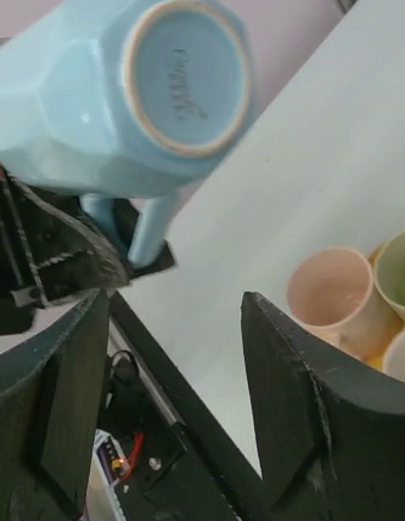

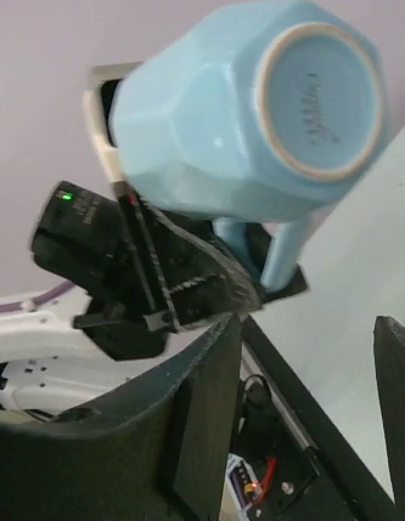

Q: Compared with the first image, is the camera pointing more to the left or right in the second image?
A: left
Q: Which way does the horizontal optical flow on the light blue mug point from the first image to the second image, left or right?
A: right
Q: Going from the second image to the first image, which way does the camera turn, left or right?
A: right
